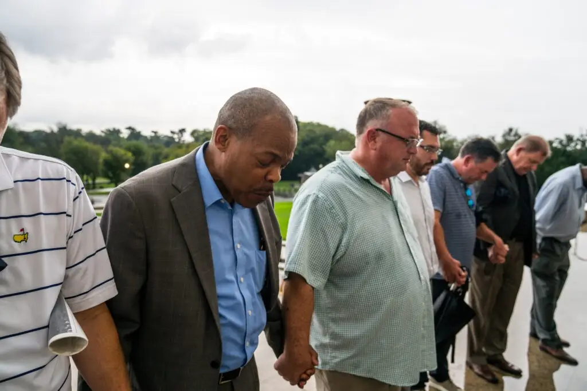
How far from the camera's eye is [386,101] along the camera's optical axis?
7.34ft

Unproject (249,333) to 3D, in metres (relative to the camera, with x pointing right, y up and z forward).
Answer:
(-0.16, -0.52, 1.51)

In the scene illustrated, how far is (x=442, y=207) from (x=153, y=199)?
8.83ft

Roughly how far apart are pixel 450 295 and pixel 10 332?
2.84 metres

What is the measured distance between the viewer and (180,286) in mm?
1318

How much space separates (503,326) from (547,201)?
1583 mm

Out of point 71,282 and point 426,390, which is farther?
point 426,390

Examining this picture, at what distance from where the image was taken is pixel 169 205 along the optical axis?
1.35 metres

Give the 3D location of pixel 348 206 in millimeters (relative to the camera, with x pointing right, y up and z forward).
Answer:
(260, -51, 1896)

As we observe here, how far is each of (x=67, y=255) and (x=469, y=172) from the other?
325 cm

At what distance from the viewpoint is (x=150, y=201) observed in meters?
1.32

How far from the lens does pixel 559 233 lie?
4.37 meters

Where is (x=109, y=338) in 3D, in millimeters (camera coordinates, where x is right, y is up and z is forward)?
(-541, -420, 1187)

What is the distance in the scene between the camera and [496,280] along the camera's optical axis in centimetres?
386

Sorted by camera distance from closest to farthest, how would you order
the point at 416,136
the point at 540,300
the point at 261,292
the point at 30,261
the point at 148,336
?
the point at 30,261 → the point at 148,336 → the point at 261,292 → the point at 416,136 → the point at 540,300

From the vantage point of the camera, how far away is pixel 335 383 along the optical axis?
2.01 metres

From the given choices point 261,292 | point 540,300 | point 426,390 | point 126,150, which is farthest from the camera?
point 126,150

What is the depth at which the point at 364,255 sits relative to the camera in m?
1.86

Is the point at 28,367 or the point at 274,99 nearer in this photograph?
the point at 28,367

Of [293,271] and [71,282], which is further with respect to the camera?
[293,271]

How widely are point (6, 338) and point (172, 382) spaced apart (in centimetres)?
59

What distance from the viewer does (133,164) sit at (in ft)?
64.4

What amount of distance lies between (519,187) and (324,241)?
9.72 feet
